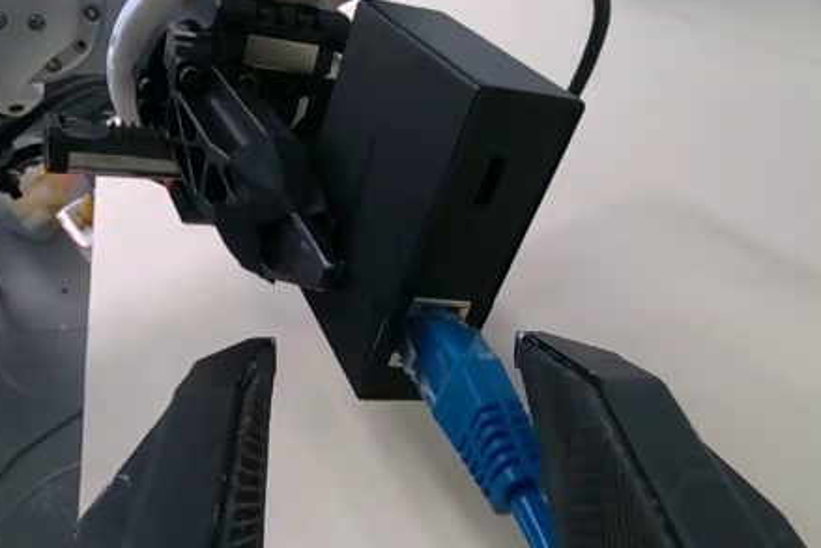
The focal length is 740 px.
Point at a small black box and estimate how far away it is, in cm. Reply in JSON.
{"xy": [446, 135], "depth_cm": 10.9}
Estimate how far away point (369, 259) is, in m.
0.128
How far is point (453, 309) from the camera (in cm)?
12.7
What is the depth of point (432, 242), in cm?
11.7
